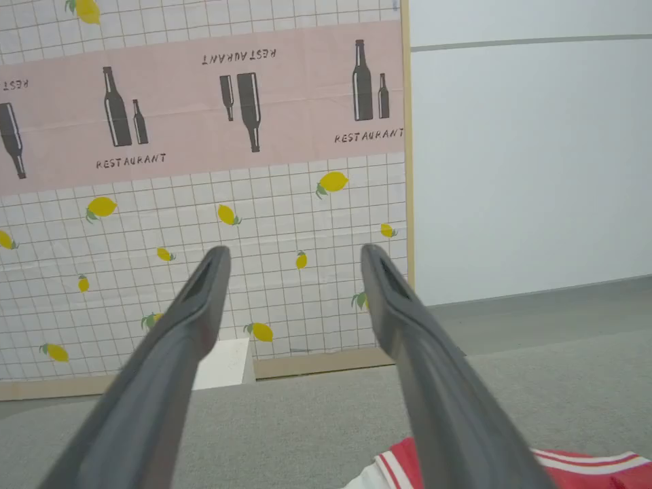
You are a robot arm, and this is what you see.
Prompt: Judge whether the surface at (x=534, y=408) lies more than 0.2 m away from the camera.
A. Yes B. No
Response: A. Yes

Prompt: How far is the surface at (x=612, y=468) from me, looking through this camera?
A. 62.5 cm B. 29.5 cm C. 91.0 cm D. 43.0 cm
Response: B. 29.5 cm

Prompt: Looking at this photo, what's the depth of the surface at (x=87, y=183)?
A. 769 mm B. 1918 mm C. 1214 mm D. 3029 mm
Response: A. 769 mm

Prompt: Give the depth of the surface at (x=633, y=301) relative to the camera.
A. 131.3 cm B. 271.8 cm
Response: A. 131.3 cm

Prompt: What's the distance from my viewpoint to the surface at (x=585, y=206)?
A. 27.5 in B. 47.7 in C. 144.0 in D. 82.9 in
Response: B. 47.7 in

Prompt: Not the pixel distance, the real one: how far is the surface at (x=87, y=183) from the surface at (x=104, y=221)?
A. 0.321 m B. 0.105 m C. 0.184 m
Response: B. 0.105 m

